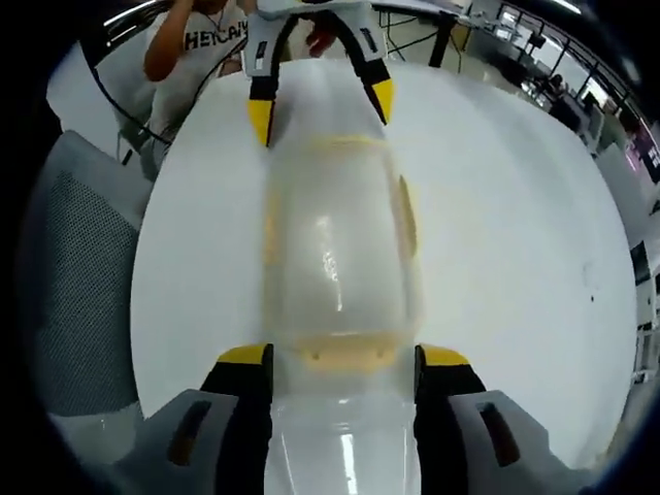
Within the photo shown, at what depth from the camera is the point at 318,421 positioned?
0.395 ft

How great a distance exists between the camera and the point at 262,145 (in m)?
0.20

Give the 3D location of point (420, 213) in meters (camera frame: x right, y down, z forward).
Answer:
(0.070, -0.031, 0.175)

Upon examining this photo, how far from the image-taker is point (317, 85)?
0.814 ft

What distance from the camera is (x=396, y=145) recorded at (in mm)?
203

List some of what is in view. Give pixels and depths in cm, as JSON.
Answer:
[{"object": "yellow latch", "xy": [345, 357], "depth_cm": 13.7}]

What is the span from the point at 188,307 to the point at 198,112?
0.953 feet

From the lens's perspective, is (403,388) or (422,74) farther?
(422,74)

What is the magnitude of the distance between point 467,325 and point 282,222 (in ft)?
0.56

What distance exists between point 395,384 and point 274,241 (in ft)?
0.46

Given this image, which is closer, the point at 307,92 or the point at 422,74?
the point at 307,92

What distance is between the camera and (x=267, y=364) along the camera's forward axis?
0.09 meters

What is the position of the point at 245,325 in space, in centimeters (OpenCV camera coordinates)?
(-6.7, 5.5, 14.3)

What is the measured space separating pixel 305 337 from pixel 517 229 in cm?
23.1

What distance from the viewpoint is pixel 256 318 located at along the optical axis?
0.476 ft

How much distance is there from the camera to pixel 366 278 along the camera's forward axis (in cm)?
15.5

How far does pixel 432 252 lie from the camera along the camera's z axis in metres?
0.16

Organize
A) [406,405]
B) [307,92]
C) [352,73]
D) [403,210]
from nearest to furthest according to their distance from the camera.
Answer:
[406,405] < [403,210] < [307,92] < [352,73]
